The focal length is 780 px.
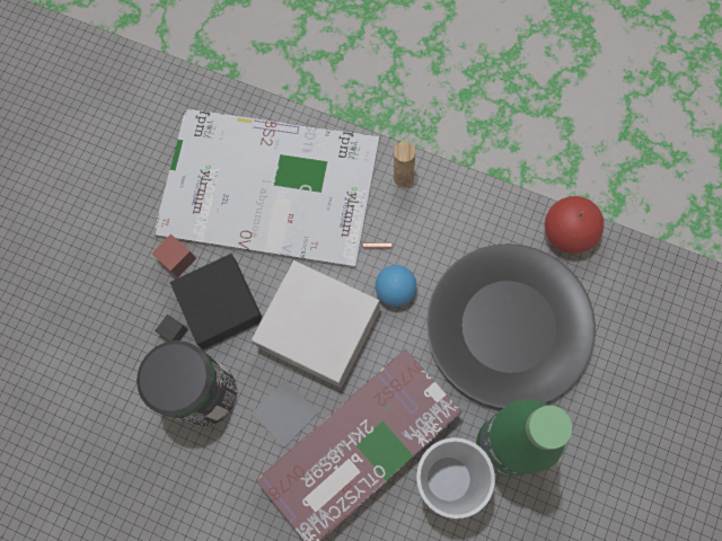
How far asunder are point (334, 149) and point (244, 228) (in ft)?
0.430

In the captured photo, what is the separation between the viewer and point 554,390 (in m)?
0.773

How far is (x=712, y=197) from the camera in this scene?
152.9 cm

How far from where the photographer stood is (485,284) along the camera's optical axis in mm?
815

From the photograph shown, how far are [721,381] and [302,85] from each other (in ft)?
3.600

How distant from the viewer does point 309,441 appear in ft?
2.449

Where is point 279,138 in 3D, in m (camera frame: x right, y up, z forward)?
(-0.090, 0.146, 0.865)

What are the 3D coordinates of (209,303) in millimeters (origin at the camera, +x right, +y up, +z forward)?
(-154, -34, 798)

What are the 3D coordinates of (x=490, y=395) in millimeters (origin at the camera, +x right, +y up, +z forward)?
(128, -123, 775)

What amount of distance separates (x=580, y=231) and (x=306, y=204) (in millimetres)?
286

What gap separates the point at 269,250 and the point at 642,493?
1.462 ft

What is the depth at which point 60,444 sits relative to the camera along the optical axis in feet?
2.605

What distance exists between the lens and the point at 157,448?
31.06 inches

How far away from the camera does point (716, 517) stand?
74.8 centimetres

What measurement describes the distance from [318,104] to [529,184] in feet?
1.511

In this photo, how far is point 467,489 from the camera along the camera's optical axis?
760 mm

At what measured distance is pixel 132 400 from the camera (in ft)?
2.634

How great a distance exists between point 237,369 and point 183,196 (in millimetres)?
198

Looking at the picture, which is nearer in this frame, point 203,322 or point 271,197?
point 203,322
